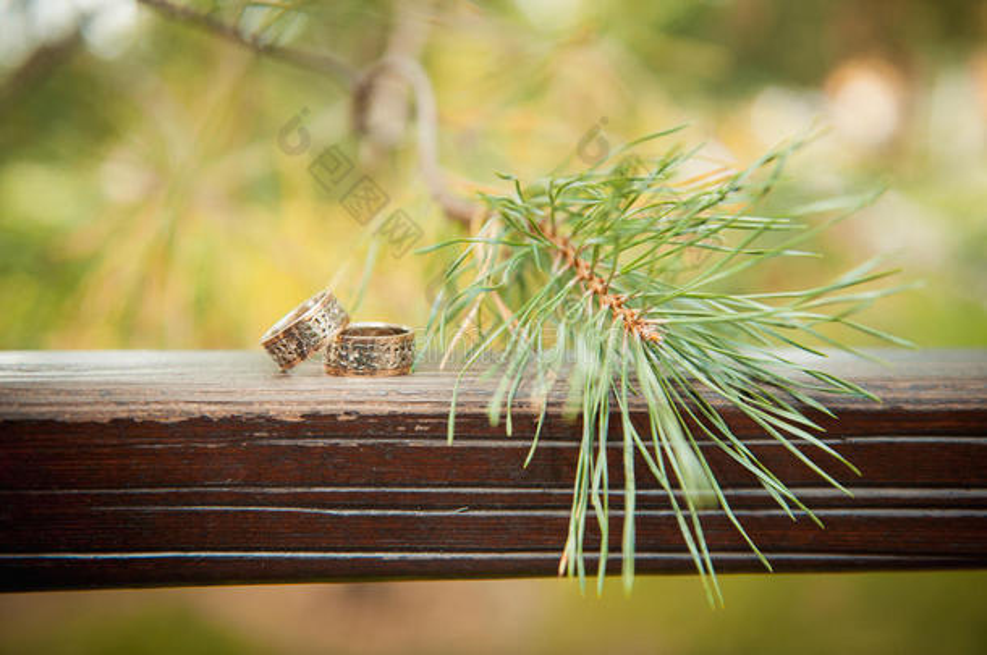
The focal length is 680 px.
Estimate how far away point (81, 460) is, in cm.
14.1
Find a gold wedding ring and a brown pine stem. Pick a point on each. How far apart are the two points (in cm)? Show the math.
Gold wedding ring: pixel (304, 330), depth ≈ 16.7 cm
Brown pine stem: pixel (602, 288), depth ≈ 16.0 cm
Difference in the image plane ≈ 7.3 cm
Depth difference = 16.7 - 16.0 = 0.7 cm
Straight-line distance = √(difference in the image plane² + depth difference²) = √(7.3² + 0.7²) = 7.3 cm
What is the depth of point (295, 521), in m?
0.145
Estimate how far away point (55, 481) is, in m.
0.142
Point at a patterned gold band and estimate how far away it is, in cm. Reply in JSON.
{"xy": [371, 350], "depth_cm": 16.3}
